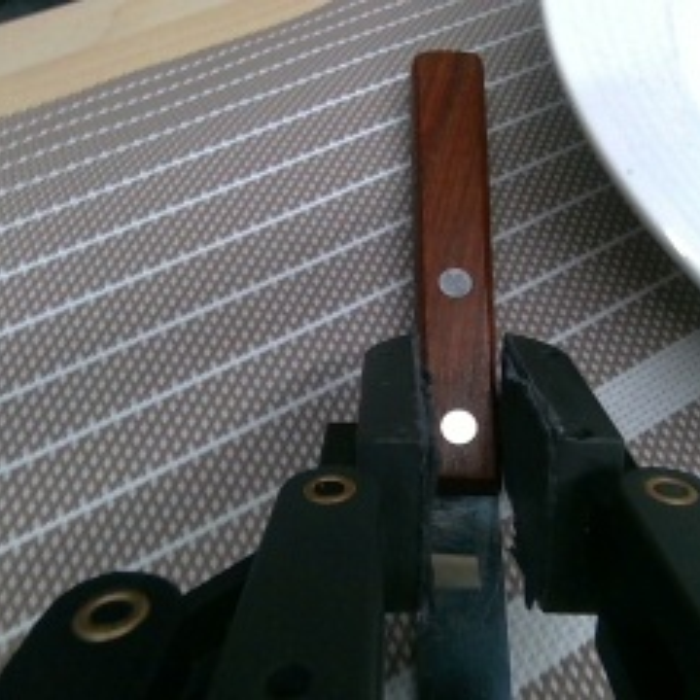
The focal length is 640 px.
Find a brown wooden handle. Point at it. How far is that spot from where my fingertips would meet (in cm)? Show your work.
Where the fingertips would meet: pixel (459, 392), depth ≈ 11.4 cm
Brown wooden handle: pixel (450, 112), depth ≈ 11.8 cm
Forward = object depth - fingertip depth = 11.8 - 11.4 = 0.4 cm
Right of the fingertips ≈ -0.1 cm
Down from the fingertips ≈ -5.2 cm
Distance = √(forward² + right² + down²) = √(0.4² + (-0.1)² + (-5.2)²) = 5.2 cm
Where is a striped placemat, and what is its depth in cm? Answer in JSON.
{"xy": [115, 269], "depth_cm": 12.4}
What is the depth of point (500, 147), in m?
0.142
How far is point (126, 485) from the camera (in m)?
0.106
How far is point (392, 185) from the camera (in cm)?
13.6
